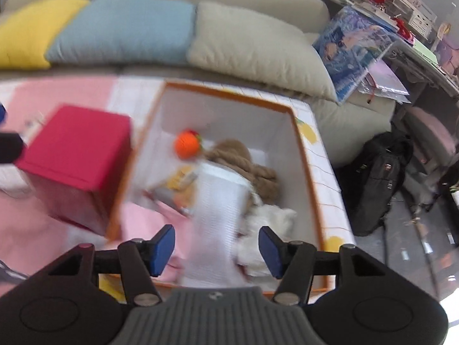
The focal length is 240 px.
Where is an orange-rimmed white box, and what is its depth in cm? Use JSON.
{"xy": [280, 137], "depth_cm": 39.5}
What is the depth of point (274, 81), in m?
0.60
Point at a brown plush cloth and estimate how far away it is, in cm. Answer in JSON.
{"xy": [247, 163], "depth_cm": 35.6}
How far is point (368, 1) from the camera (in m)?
0.87
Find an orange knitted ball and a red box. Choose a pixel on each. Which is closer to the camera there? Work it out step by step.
Orange knitted ball: pixel (187, 147), depth ≈ 38.5 cm
Red box: pixel (78, 157), depth ≈ 22.6 cm
Comparison: 22.6 < 38.5
Closer: red box
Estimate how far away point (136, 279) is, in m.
0.07
